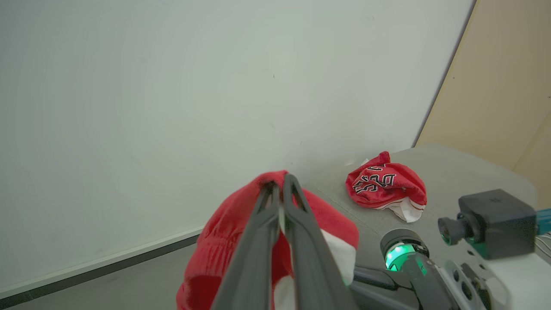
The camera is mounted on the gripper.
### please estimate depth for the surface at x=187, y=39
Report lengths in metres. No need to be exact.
0.49 m

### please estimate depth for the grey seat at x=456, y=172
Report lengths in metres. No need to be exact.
0.71 m

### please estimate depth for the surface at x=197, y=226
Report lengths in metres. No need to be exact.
0.76 m

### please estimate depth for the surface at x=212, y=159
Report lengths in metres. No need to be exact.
0.68 m

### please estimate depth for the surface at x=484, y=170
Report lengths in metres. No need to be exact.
0.75 m

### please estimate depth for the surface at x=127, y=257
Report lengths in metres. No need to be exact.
0.64 m

